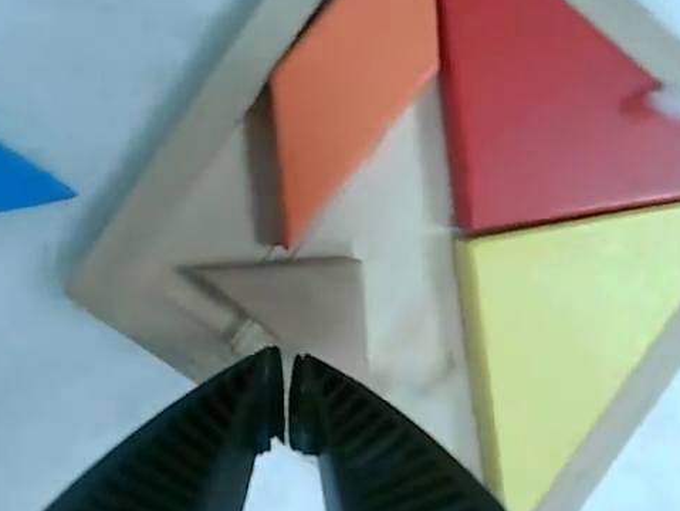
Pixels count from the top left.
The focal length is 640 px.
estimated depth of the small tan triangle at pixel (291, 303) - 0.135 m
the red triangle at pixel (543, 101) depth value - 0.135 m
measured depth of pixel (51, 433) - 0.132 m
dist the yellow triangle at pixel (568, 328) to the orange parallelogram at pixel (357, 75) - 0.070 m
